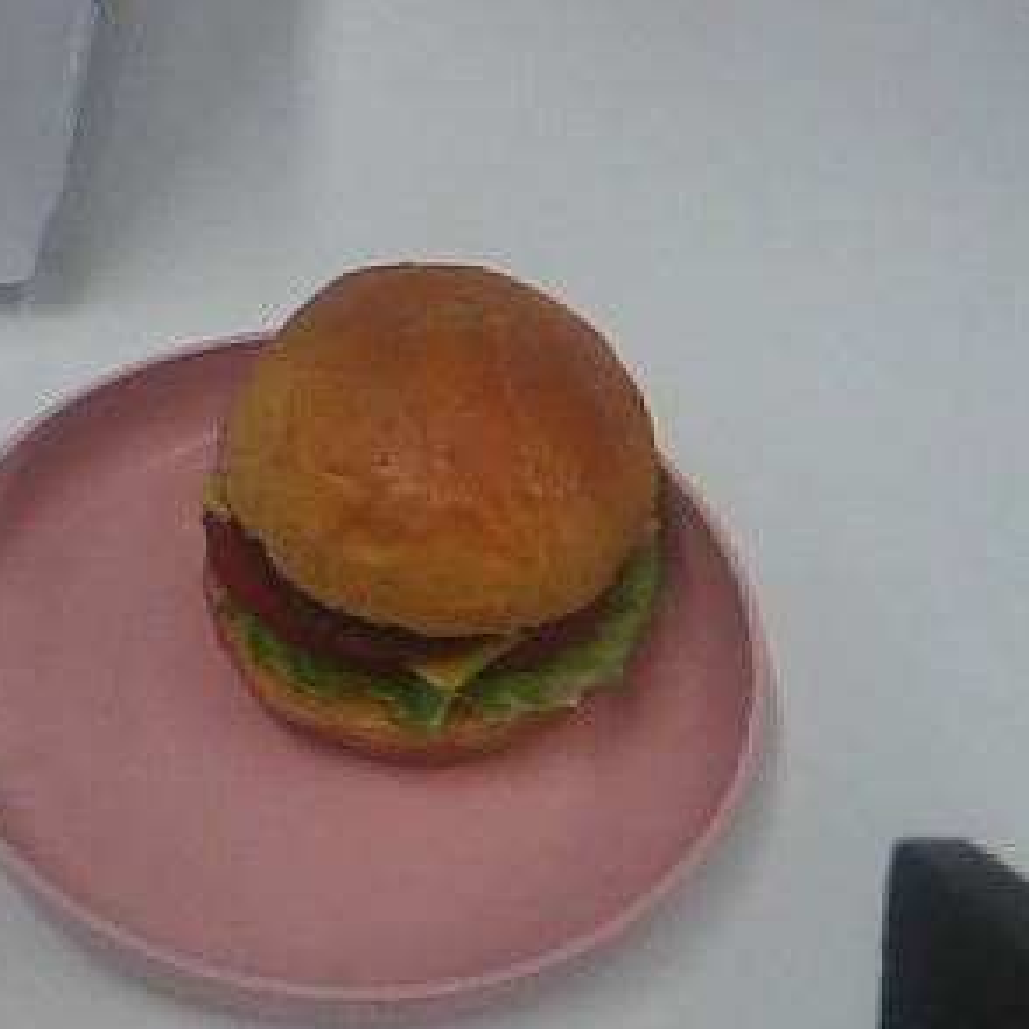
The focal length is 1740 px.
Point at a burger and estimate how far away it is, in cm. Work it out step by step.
Location: (428, 516)
Opposite edges: (430, 267), (430, 761)
Size in the image = 761 - 267 = 494 px
Physical size ≈ 11.4 cm
Distance = focal length * physical size / size in the image = 1740 * 11.4 / 494 = 40.2 cm
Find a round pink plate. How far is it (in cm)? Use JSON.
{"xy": [257, 866], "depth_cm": 40.2}
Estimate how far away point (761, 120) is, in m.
0.639
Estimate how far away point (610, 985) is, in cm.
39.5
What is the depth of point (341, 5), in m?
0.676
